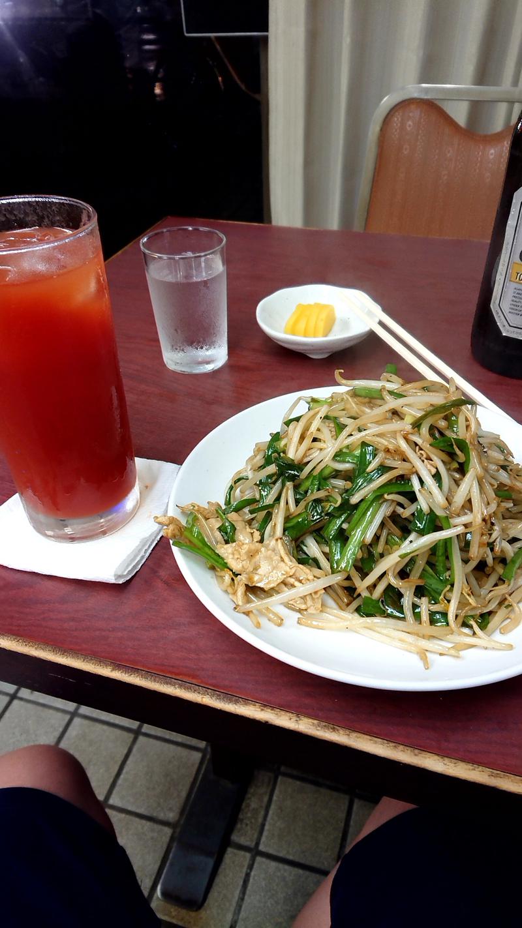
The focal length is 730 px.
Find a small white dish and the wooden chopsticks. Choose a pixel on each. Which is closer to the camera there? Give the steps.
Small white dish: pixel (314, 293), depth ≈ 56.5 cm
Wooden chopsticks: pixel (410, 344), depth ≈ 47.3 cm
Compare the depths: 47.3 < 56.5
Answer: wooden chopsticks
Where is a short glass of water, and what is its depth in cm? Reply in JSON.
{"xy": [188, 296], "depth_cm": 50.1}
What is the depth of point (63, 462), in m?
0.363
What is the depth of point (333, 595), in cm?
35.2
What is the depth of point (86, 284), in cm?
34.2
